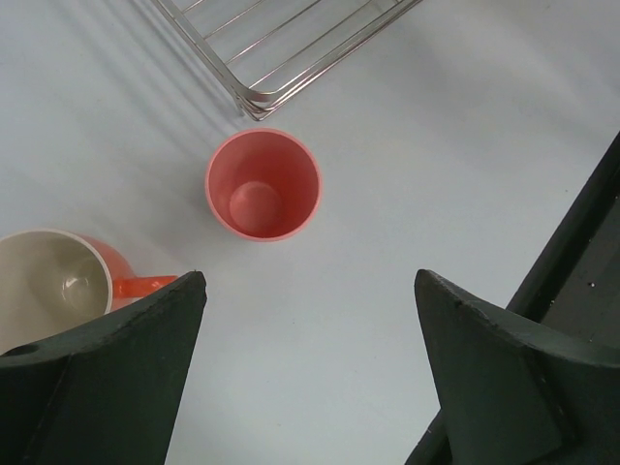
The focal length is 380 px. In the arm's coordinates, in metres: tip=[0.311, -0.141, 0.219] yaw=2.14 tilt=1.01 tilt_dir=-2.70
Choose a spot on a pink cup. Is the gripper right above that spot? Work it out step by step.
Pink cup: pixel (263, 178)
Going straight down, the gripper lands at: (269, 280)
Gap right in the image ≈ -0.006 m
Gap up in the image ≈ 0.092 m
Image right, in the arm's axes = (cos(yaw), sin(yaw)) = (cos(2.14), sin(2.14)) = (-0.539, 0.842)
Image up, in the arm's axes = (-sin(yaw), cos(yaw)) = (-0.842, -0.539)
Move = gap right × image right + gap up × image up = -0.006 × (-0.539, 0.842) + 0.092 × (-0.842, -0.539) = (-0.074, -0.055) m
Goal = tip + move = (0.311, -0.141) + (-0.074, -0.055) = (0.237, -0.196) m
Distance to move = √((-0.074)² + (-0.055)²) = 0.092 m
Lined up (within 0.02 m)? 0.092 ≥ 0.02, so no
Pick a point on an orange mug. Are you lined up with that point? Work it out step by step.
Orange mug: pixel (65, 278)
Going straight down, the gripper lands at: (269, 280)
Gap right in the image ≈ -0.171 m
Gap up in the image ≈ 0.003 m
Image right, in the arm's axes = (cos(yaw), sin(yaw)) = (cos(2.14), sin(2.14)) = (-0.539, 0.842)
Image up, in the arm's axes = (-sin(yaw), cos(yaw)) = (-0.842, -0.539)
Move = gap right × image right + gap up × image up = -0.171 × (-0.539, 0.842) + 0.003 × (-0.842, -0.539) = (0.090, -0.146) m
Goal = tip + move = (0.311, -0.141) + (0.090, -0.146) = (0.401, -0.287) m
Distance to move = √(0.090² + (-0.146)²) = 0.172 m
Lined up (within 0.02 m)? 0.172 ≥ 0.02, so no
